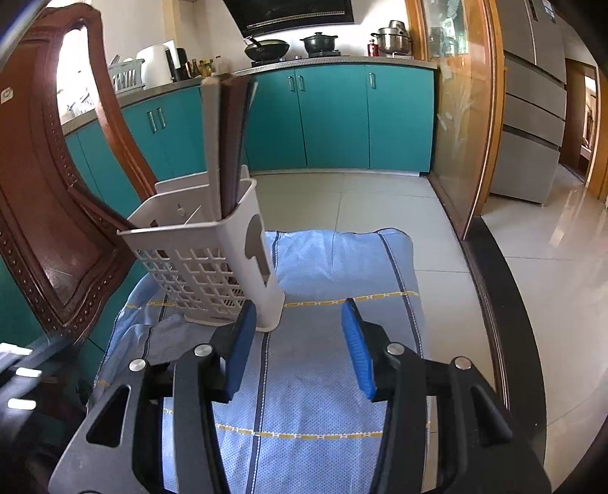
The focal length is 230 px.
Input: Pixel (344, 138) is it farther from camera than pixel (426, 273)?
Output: yes
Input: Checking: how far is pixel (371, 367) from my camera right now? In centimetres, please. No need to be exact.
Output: About 7 centimetres from the camera.
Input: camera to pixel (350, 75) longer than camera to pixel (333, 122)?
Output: no
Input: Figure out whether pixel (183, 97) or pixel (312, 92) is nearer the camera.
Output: Pixel (183, 97) is in front.
